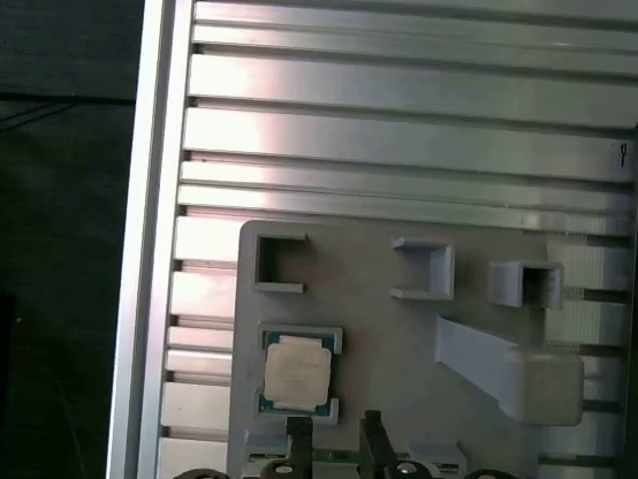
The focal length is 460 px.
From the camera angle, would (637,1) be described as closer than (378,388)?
No

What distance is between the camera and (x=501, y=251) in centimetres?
32.6

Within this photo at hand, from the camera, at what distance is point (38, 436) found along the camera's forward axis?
113.3cm

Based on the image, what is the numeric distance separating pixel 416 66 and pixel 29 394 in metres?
1.261

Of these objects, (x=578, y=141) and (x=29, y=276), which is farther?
(x=29, y=276)

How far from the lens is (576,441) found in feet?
1.065

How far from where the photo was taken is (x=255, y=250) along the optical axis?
28.3 cm

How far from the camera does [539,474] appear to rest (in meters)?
0.323

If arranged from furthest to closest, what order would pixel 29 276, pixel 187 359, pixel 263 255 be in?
pixel 29 276
pixel 187 359
pixel 263 255

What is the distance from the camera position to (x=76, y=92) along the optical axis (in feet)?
3.994

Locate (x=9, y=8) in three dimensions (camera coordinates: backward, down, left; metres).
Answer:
(-1.234, -0.628, 0.841)

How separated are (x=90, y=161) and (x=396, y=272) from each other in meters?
1.113

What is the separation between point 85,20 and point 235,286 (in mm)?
1243

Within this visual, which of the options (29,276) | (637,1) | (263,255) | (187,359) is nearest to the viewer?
(263,255)

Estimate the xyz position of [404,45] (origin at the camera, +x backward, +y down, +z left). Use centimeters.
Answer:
(-34.0, -14.2, -6.3)

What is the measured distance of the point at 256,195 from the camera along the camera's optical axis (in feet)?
1.089

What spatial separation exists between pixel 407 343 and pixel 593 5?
0.932ft

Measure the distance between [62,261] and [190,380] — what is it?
102.5 centimetres

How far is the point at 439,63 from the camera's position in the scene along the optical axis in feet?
1.114

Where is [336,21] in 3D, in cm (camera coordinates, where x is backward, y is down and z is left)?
(-34.1, -16.0, -1.3)

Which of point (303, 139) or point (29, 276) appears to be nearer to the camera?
point (303, 139)

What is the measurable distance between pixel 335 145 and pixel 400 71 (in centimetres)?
7.2

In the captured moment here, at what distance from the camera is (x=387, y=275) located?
12.68 inches
